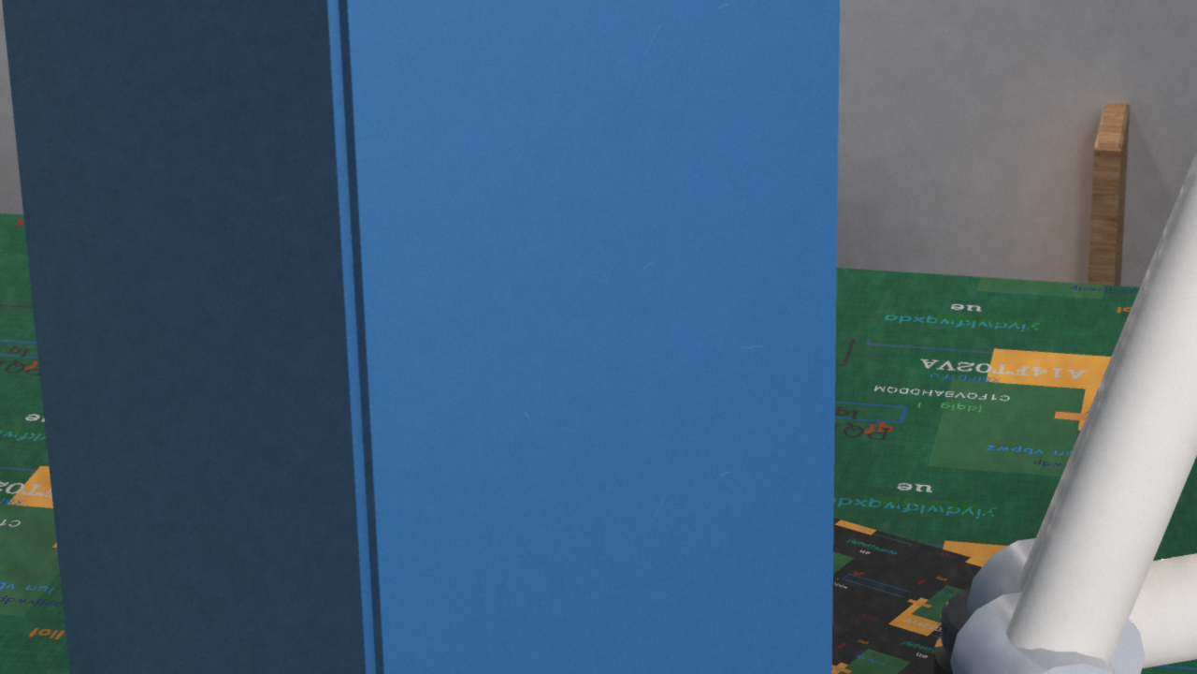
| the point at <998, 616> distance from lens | 1.23m |
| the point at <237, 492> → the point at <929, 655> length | 0.44m |
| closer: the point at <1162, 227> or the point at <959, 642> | the point at <959, 642> |
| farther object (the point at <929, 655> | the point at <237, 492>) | the point at <929, 655> |
